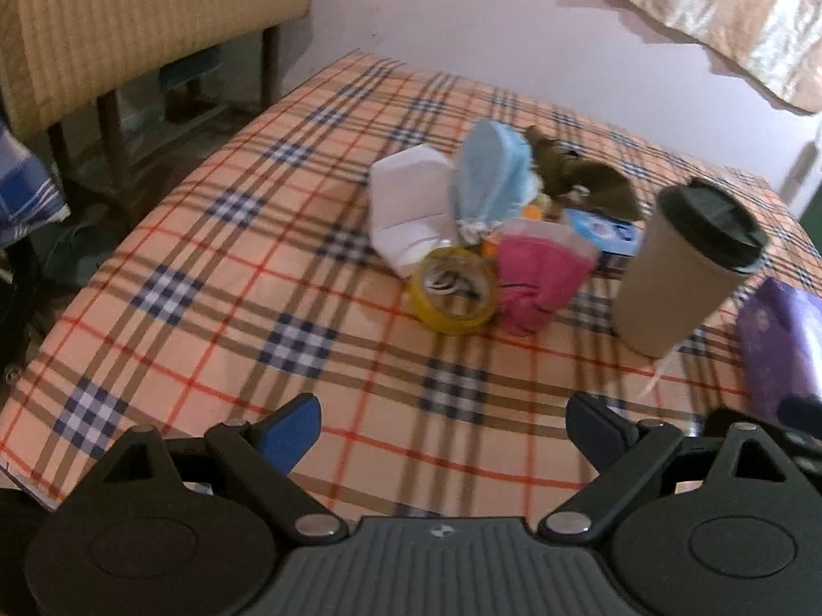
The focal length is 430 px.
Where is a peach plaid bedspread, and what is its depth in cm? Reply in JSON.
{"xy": [252, 291], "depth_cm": 26.5}
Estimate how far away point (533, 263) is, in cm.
28.1
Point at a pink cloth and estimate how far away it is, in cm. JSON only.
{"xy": [543, 273], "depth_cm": 27.6}
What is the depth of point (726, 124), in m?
0.94
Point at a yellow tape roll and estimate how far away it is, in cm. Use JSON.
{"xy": [438, 273], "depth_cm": 30.7}
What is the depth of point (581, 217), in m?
0.36
